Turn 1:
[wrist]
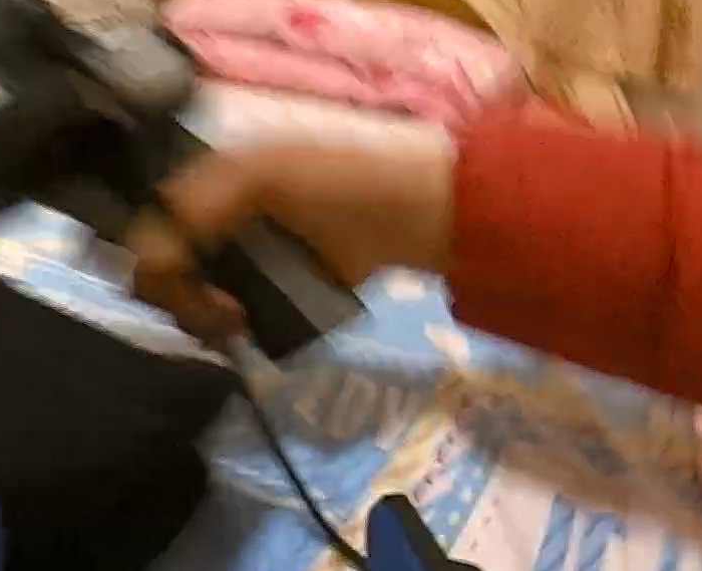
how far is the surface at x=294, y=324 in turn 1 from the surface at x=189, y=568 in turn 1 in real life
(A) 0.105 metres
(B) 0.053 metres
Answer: (A) 0.105 metres
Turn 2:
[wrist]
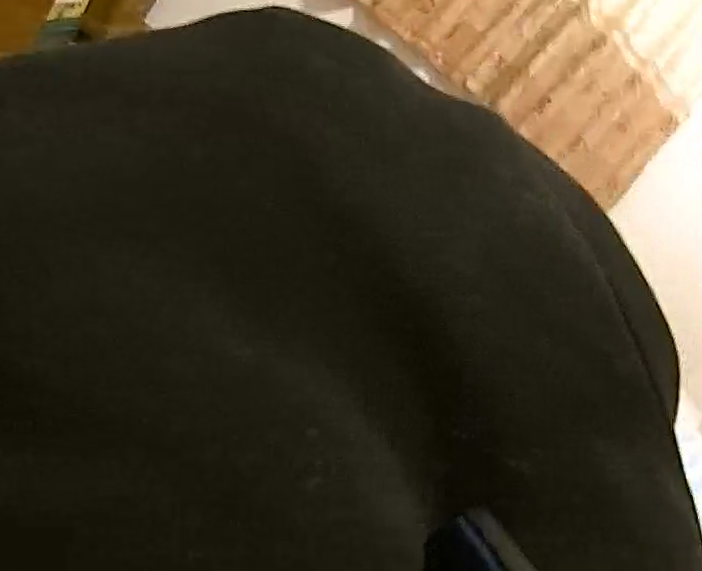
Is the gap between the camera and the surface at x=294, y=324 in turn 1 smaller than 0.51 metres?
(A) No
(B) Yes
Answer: (B) Yes
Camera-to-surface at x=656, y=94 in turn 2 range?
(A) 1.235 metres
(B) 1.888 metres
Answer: (B) 1.888 metres
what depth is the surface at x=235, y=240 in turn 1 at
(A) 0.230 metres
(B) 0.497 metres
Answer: (A) 0.230 metres
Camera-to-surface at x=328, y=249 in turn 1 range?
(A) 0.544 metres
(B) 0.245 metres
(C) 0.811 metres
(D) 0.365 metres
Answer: (B) 0.245 metres
